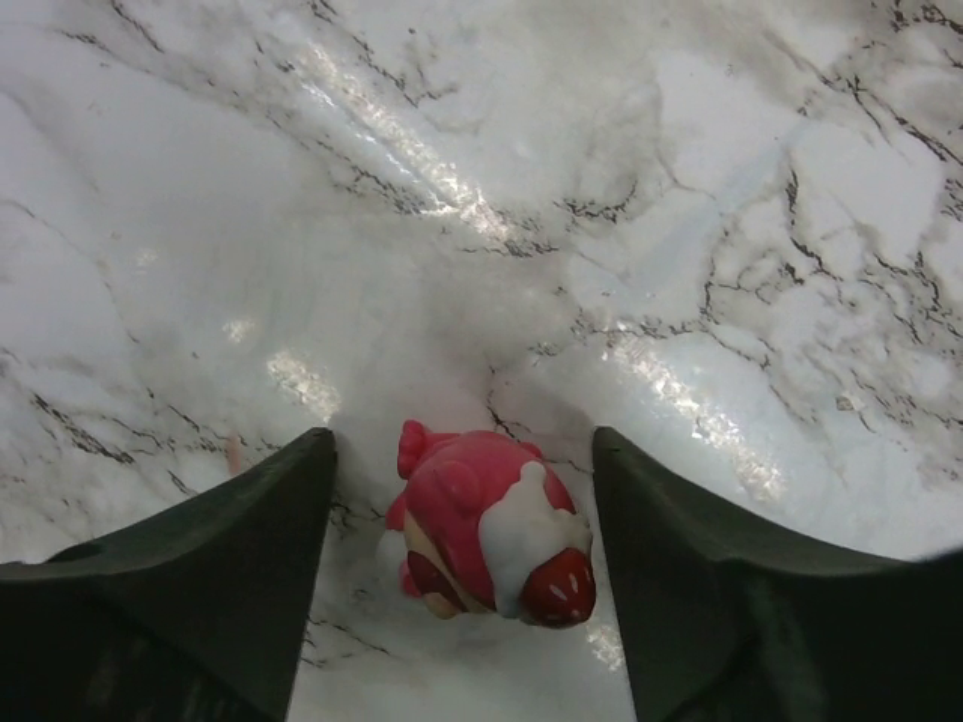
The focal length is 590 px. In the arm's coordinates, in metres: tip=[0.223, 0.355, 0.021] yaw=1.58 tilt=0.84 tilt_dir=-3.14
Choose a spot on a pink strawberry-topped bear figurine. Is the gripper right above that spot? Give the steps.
Pink strawberry-topped bear figurine: pixel (497, 534)
Where the gripper would land: (461, 442)
Error right in the image ≈ 0.008 m
Error up in the image ≈ -0.012 m
Image right, in the arm's axes = (cos(yaw), sin(yaw)) = (cos(1.58), sin(1.58)) = (-0.009, 1.000)
Image up, in the arm's axes = (-sin(yaw), cos(yaw)) = (-1.000, -0.009)
Move = error right * image right + error up * image up = 0.008 * (-0.009, 1.000) + (-0.012) * (-1.000, -0.009) = (0.012, 0.008) m
Goal = tip + move = (0.223, 0.355) + (0.012, 0.008) = (0.235, 0.363) m
Distance to move = sqrt(0.012^2 + 0.008^2) = 0.014 m
Lined up (within 0.02 m)? 0.014 < 0.02, so yes
